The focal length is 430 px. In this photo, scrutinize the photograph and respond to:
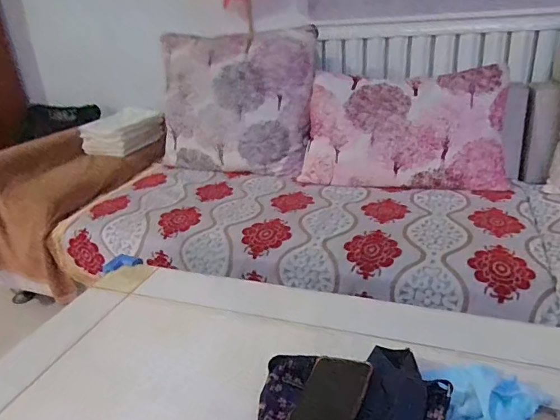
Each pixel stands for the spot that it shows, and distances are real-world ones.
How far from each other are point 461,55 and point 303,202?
847mm

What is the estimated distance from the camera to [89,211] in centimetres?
130.8

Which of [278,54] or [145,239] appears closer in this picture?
[145,239]

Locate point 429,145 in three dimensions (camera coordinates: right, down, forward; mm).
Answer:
(447, -191, 1289)

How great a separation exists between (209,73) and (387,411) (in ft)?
4.11

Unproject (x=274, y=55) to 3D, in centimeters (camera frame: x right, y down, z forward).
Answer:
(-1.7, -50.2, 140.2)

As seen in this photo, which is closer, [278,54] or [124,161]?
[278,54]

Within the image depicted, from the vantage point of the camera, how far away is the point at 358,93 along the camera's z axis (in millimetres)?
1383

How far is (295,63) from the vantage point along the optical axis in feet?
4.69

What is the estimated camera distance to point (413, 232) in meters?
1.11

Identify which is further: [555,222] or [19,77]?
[19,77]

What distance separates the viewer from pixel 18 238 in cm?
127.8

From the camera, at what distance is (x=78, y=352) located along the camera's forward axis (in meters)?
0.68

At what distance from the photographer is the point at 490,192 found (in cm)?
128.0

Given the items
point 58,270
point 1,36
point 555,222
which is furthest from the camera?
point 1,36

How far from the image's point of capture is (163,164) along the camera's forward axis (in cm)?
162.2

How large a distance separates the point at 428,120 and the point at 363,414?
969 mm

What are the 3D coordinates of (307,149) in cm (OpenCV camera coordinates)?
(9.5, -20.7, 148.5)

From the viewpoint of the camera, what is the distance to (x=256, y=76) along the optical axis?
1.44 m

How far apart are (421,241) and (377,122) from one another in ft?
1.44

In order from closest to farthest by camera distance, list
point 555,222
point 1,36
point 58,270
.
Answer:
point 555,222
point 58,270
point 1,36

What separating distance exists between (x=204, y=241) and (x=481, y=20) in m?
1.26

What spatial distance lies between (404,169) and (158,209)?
2.470ft
